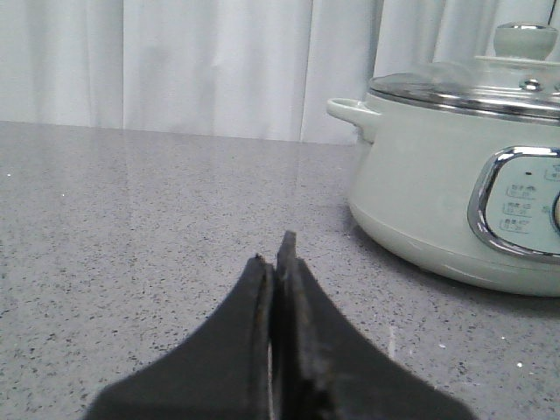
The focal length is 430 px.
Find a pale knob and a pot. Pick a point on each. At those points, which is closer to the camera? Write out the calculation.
Pale knob: at (525, 39), depth ≈ 34.2 cm
Pot: at (455, 193), depth ≈ 29.5 cm
Compare the depths: 29.5 < 34.2
Closer: pot
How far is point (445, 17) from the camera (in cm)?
71.7
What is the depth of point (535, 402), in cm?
22.4
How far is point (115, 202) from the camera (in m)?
0.448
